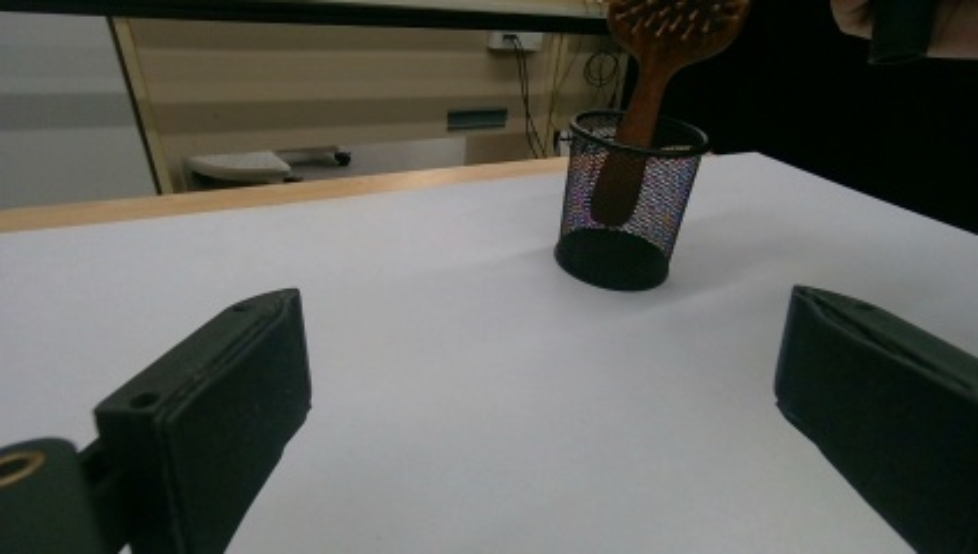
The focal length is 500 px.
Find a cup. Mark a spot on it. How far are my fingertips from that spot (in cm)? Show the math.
Where the fingertips would meet: at (532, 310), depth: about 11.4 cm
Cup: at (617, 257), depth: about 32.5 cm
Ahead = object depth - fingertip depth = 32.5 - 11.4 = 21.1 cm
Right of the fingertips: about 7.3 cm
Down from the fingertips: about -2.0 cm
Total distance = sqrt(ahead^2 + right^2 + down^2) = sqrt(21.1^2 + 7.3^2 + (-2.0)^2) = 22.4 cm
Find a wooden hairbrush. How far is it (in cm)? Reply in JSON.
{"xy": [670, 31], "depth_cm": 29.3}
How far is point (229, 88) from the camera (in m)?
1.232
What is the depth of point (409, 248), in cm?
36.1
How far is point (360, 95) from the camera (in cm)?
139.5
